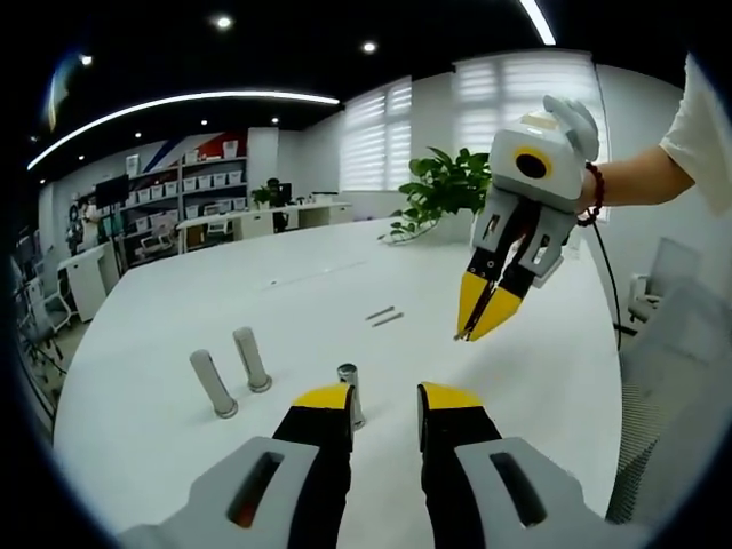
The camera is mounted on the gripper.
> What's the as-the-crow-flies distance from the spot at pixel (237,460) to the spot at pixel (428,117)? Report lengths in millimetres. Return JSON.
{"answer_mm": 3345}
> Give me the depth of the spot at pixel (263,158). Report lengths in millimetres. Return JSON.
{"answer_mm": 4368}
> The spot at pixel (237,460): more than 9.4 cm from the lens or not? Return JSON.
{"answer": false}
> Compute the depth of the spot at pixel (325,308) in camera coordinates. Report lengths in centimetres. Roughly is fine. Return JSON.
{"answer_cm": 37}
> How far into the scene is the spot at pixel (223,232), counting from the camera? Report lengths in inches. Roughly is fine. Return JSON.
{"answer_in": 145}
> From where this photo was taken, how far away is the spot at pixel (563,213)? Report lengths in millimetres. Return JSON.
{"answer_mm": 145}
